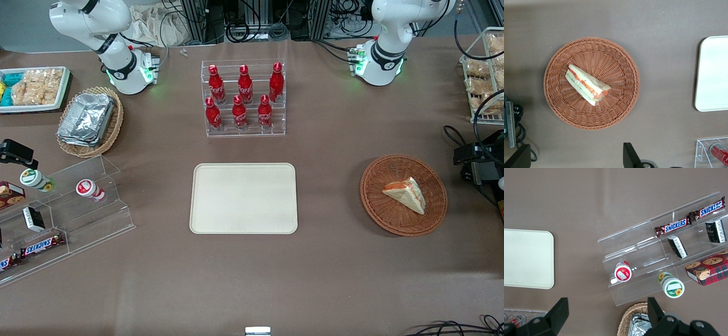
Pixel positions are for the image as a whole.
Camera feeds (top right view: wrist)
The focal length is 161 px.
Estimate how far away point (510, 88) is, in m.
0.535
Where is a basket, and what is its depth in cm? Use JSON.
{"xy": [556, 100], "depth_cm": 51.3}
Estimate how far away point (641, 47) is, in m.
0.527
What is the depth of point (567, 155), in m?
0.606
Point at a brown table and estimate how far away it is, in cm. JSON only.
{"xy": [653, 9], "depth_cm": 50.1}
